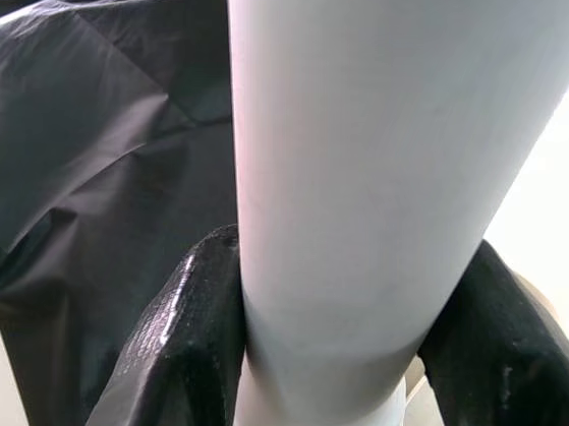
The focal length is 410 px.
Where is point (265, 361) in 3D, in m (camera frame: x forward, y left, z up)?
(0.075, 0.003, -0.027)

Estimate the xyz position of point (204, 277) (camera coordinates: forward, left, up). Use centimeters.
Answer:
(6.6, 1.3, -1.0)

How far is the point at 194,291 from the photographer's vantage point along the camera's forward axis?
6.4cm

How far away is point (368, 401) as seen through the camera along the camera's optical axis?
0.079 m

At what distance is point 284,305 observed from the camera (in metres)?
0.062

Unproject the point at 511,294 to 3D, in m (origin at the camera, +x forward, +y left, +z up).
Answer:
(0.062, -0.034, -0.012)

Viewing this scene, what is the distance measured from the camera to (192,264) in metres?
0.069

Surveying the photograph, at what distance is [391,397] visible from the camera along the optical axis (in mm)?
85

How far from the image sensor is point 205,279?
0.066 meters

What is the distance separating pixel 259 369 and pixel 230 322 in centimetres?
1.8

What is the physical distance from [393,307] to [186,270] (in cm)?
3.3

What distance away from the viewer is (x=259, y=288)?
0.209 ft

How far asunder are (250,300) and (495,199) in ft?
0.129

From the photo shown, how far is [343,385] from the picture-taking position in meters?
0.073

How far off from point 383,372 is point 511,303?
0.98 inches

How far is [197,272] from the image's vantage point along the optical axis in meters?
0.067

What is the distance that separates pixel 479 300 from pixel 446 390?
0.058 feet
